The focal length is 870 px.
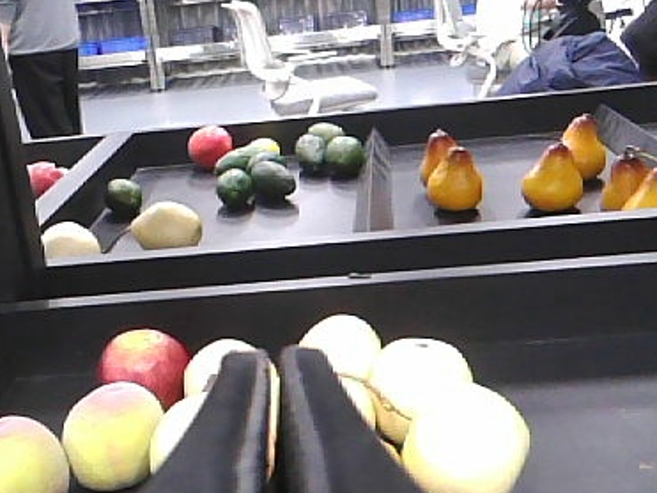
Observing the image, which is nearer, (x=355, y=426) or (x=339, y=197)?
(x=355, y=426)

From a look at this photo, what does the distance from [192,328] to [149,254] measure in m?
0.14

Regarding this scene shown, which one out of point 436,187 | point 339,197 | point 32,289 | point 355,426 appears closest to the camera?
point 355,426

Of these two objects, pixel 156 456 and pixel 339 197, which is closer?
pixel 156 456

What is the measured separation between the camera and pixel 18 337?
832 mm

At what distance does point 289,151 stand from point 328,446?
1.52 m

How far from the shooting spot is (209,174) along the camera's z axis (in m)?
1.51

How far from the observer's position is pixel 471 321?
82.9 cm

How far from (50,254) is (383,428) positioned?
521 mm

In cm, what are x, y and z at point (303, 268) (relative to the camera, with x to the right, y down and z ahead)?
(-2.6, 2.4, 92.2)

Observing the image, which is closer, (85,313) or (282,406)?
(282,406)

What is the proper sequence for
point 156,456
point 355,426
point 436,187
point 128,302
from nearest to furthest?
point 355,426, point 156,456, point 128,302, point 436,187

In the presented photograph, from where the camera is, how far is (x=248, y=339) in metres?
0.83

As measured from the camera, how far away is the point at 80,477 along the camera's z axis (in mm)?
641

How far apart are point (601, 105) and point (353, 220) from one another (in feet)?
1.94

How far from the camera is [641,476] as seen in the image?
2.052 feet

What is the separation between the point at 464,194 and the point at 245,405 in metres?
1.10

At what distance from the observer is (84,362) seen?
0.84m

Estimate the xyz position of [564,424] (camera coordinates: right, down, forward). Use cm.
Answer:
(17.8, 13.5, 69.2)

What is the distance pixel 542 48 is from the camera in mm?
1819

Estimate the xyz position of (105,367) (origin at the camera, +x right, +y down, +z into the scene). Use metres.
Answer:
(-0.185, 0.101, 0.724)

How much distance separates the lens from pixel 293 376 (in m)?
0.11

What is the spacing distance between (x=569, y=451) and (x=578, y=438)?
0.061 ft
